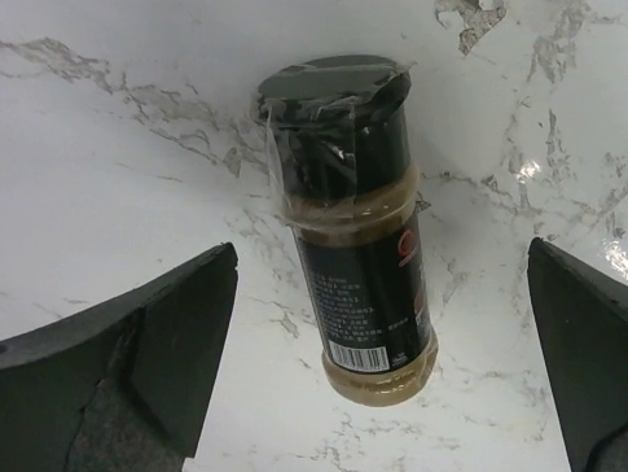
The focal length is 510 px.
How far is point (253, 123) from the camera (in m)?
0.158
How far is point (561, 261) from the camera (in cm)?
12.3
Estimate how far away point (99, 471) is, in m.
0.079
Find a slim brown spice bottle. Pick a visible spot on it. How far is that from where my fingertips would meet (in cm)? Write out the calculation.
Where the fingertips would meet: pixel (381, 253), depth ≈ 14.9 cm
Slim brown spice bottle: pixel (332, 113), depth ≈ 12.1 cm
Forward = object depth - fingertip depth = 12.1 - 14.9 = -2.8 cm
Right of the fingertips ≈ -1.1 cm
Down from the fingertips ≈ -3.7 cm
Distance = sqrt(forward^2 + right^2 + down^2) = sqrt((-2.8)^2 + (-1.1)^2 + (-3.7)^2) = 4.8 cm
